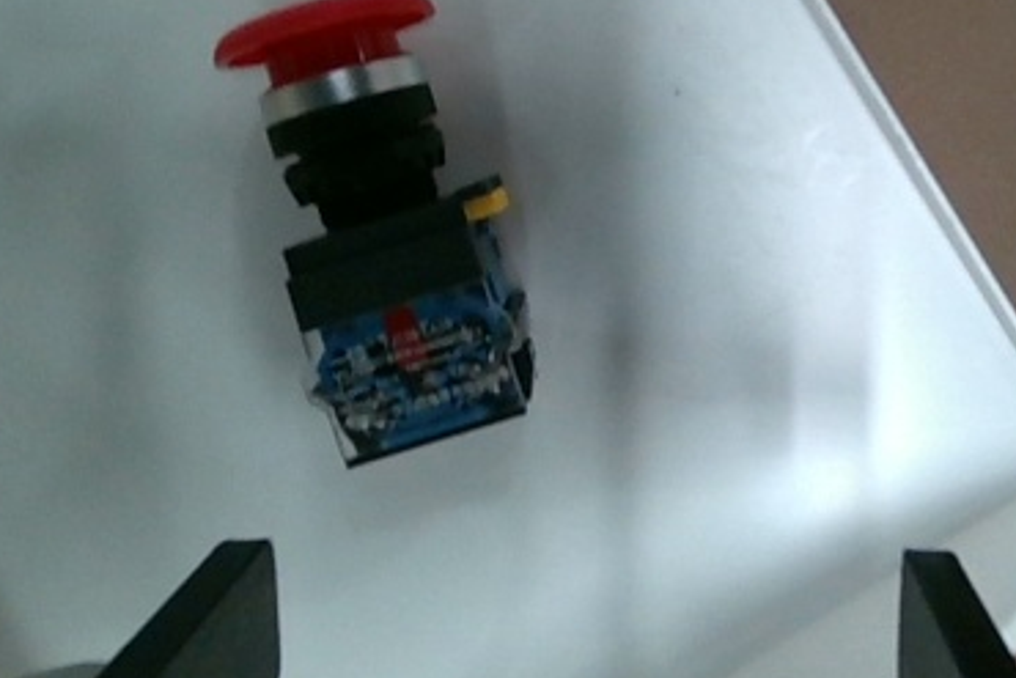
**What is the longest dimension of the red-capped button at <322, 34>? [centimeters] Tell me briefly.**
A ruler laid along the red-capped button at <322, 34> would read about 3.9 cm.

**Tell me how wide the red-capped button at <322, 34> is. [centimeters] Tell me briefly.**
The estimated width of the red-capped button at <322, 34> is 1.2 cm.

